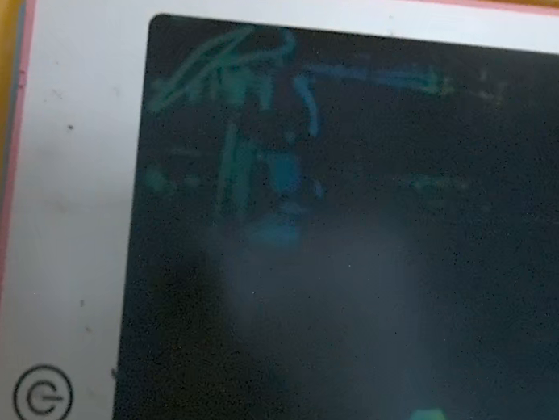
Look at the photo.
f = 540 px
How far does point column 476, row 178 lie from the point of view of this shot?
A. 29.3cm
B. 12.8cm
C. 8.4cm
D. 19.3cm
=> B.
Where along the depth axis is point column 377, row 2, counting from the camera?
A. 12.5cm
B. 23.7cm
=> A.
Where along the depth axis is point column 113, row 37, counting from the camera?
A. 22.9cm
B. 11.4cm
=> B.
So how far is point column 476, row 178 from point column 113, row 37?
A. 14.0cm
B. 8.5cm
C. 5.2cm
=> B.
